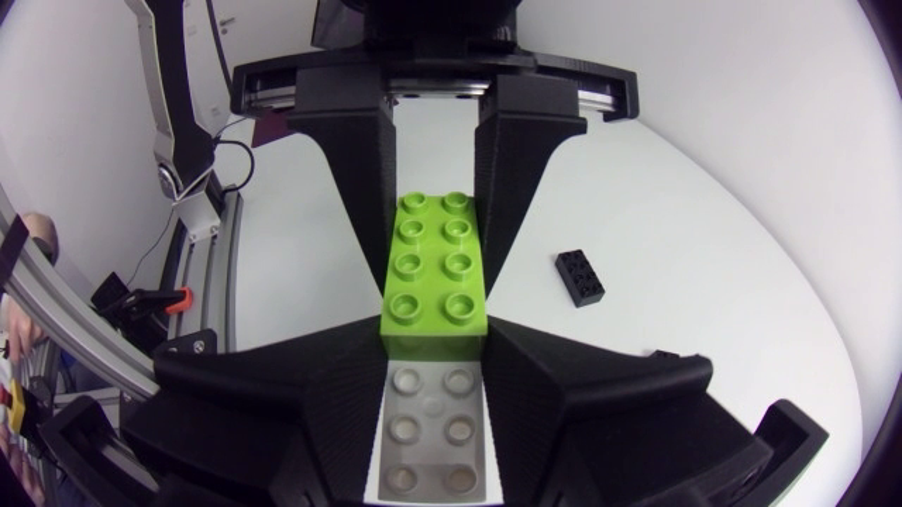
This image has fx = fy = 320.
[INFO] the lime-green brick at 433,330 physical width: 3.2 cm
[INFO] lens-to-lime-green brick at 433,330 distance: 9.3 cm
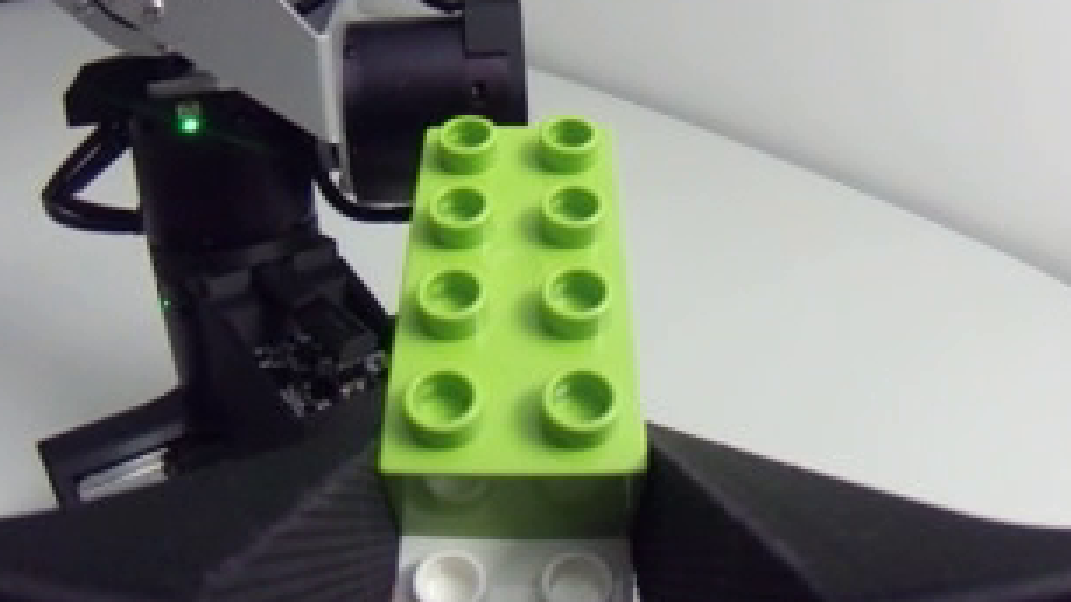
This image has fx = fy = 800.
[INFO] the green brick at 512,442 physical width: 3.2 cm
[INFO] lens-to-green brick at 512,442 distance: 9.6 cm
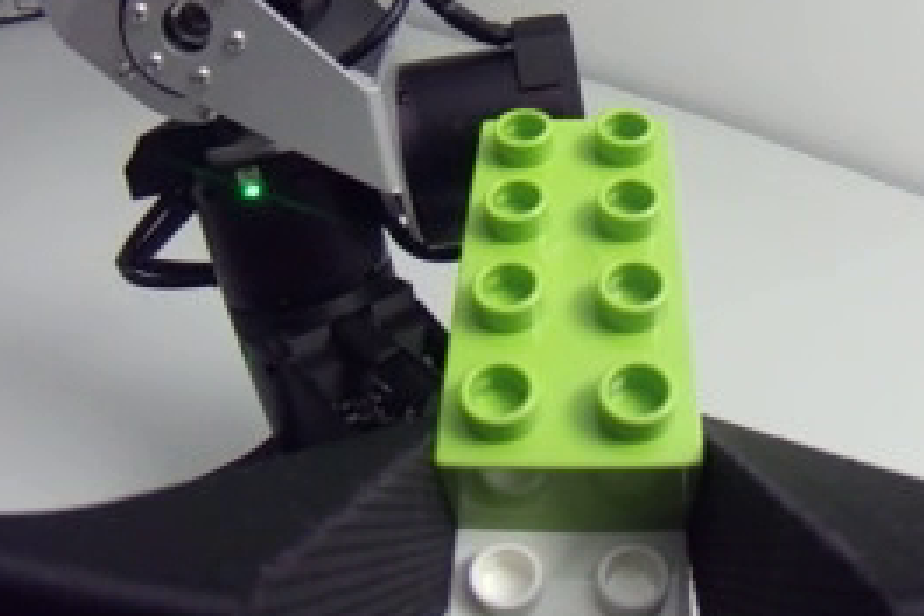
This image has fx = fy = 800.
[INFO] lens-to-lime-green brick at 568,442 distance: 9.6 cm
